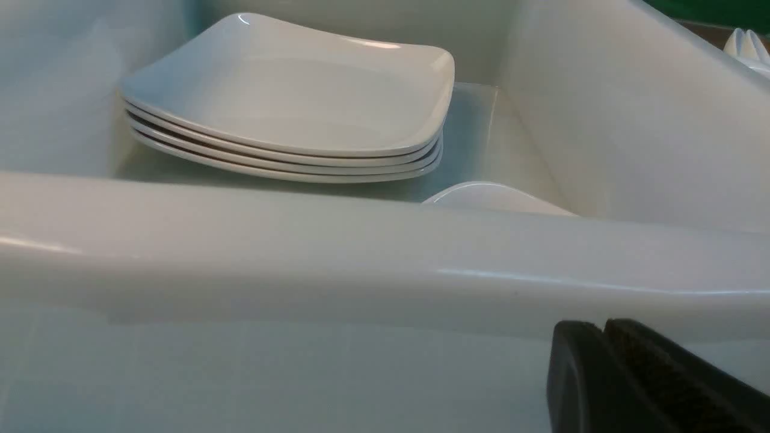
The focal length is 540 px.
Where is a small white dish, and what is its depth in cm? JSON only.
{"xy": [279, 86], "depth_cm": 45.8}
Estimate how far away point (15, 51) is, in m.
0.299
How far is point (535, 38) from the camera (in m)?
0.531
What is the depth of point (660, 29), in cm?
34.0
